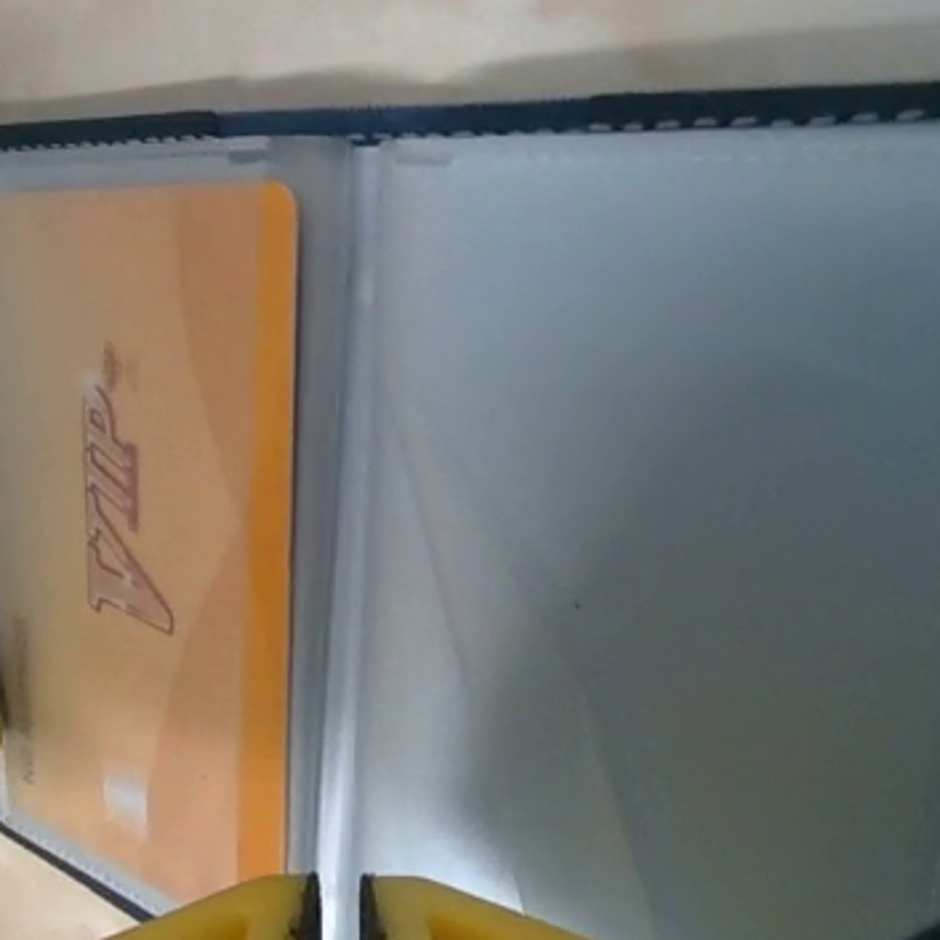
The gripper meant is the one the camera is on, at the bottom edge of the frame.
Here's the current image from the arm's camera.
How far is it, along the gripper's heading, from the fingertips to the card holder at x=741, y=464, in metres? 0.009 m or so.
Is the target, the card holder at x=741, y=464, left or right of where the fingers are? Going by the photo, right.
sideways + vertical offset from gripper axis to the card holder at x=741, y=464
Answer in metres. The alignment correction needed for the card holder at x=741, y=464 in gripper coordinates is 0.032 m right and 0.041 m up.
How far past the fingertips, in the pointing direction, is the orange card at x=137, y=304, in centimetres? Around 5.0 cm to go.
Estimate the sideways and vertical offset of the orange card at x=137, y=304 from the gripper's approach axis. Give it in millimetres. The gripper should go 23 mm left and 44 mm up.
